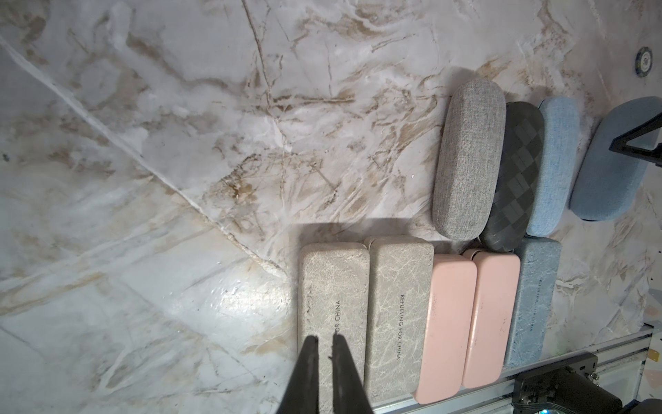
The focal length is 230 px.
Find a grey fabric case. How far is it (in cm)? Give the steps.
Location: (472, 140)
Endpoints: (439, 154), (498, 164)
Size in the image = √((498 - 439)² + (164 - 154)²) = 60 px
Actual size ≈ 6.0 cm
Depth = focal length × actual size / size in the image = 230 × 6.0 / 60 = 23.0 cm
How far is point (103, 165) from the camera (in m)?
0.173
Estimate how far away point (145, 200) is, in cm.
18.4
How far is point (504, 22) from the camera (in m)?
0.267
